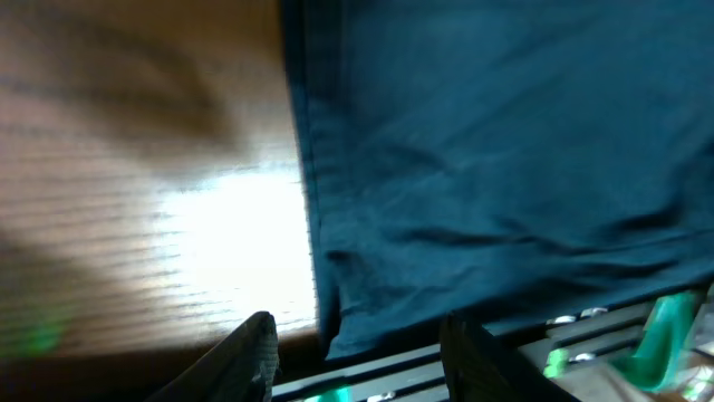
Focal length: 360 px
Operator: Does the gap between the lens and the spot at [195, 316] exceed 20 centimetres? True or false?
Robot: false
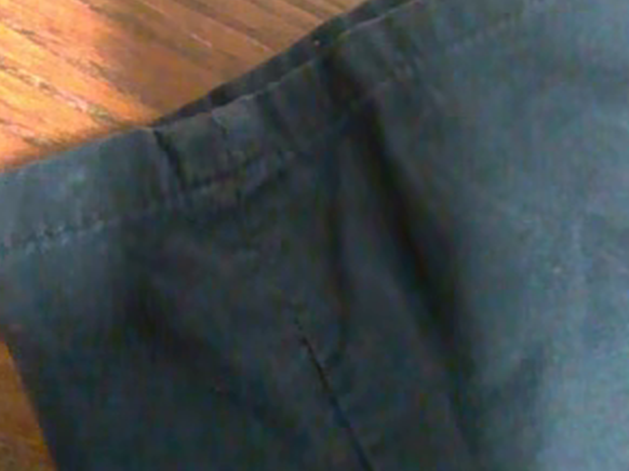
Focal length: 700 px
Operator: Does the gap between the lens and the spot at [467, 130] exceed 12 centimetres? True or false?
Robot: true
